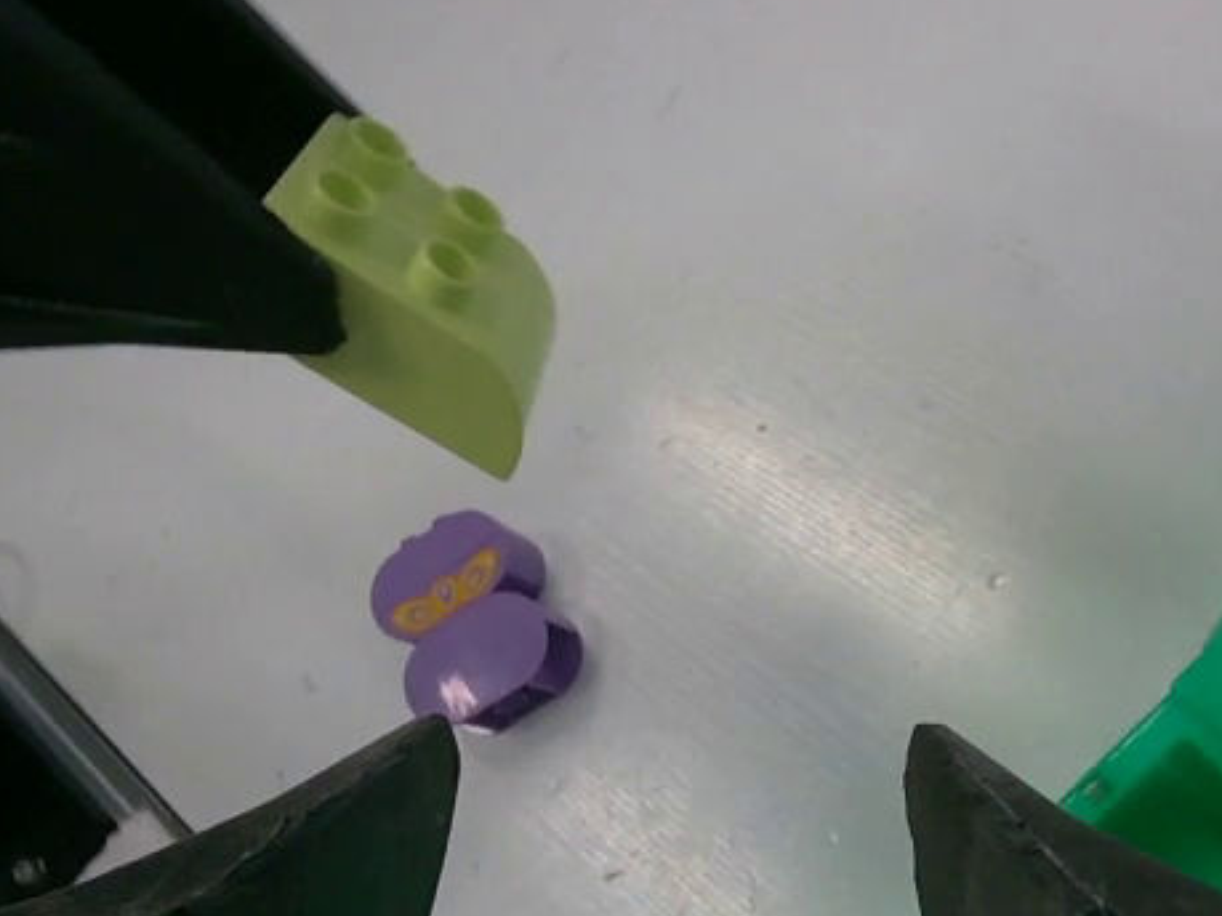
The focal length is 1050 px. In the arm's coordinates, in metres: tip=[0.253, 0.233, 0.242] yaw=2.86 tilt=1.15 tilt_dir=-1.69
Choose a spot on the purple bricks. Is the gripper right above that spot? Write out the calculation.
Purple bricks: pixel (475, 624)
Spot straight below the gripper: (929, 819)
Offset right in the image ~ -0.159 m
Offset up in the image ~ 0.073 m
Image right, in the arm's axes = (cos(yaw), sin(yaw)) = (cos(2.86), sin(2.86)) = (-0.961, 0.278)
Image up, in the arm's axes = (-sin(yaw), cos(yaw)) = (-0.278, -0.961)
Move = offset right * image right + offset up * image up = -0.159 * (-0.961, 0.278) + 0.073 * (-0.278, -0.961) = (0.133, -0.114) m
Goal = tip + move = (0.253, 0.233) + (0.133, -0.114) = (0.386, 0.119) m
Distance to move = sqrt(0.133**2 + (-0.114)**2) = 0.175 m
Lined up (within 0.02 m)? 0.175 >= 0.02, so no
